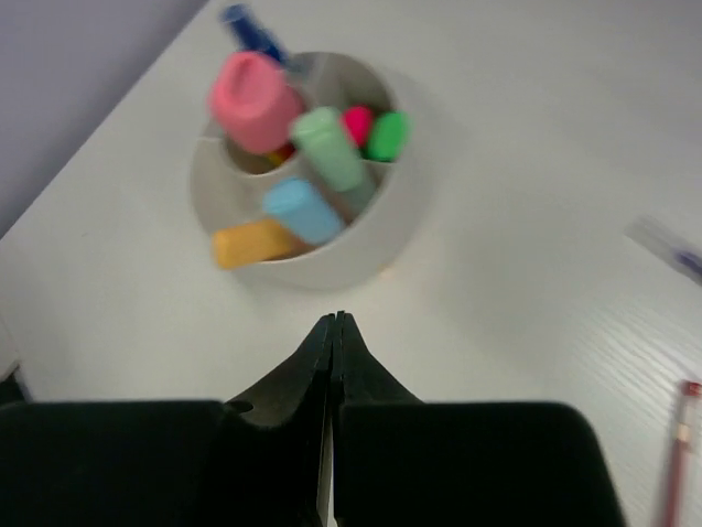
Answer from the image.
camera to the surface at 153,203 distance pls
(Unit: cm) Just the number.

41.1

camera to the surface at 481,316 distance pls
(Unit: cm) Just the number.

28.5

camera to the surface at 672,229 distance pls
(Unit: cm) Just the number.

26.1

